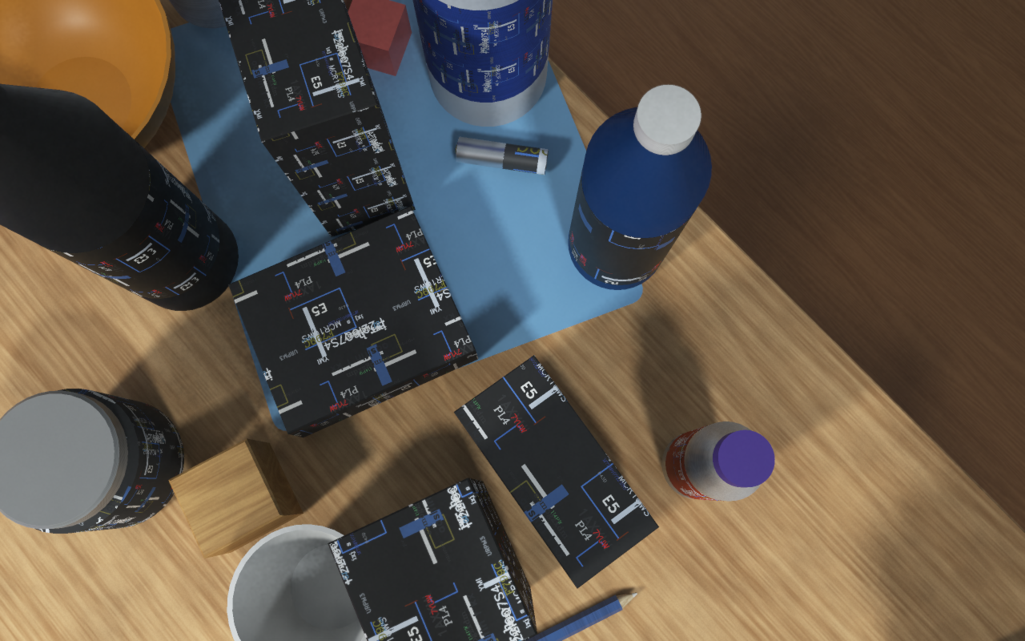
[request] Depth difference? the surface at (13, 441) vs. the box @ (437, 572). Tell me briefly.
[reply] Around 0.104 m deeper.
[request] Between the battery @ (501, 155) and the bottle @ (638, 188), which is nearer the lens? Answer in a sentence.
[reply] I'd say the bottle.
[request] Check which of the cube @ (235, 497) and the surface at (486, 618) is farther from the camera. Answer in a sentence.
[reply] It would be the cube @ (235, 497).
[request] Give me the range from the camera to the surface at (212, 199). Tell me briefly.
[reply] Close to 0.615 m.
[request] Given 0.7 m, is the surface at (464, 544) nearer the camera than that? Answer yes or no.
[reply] Yes
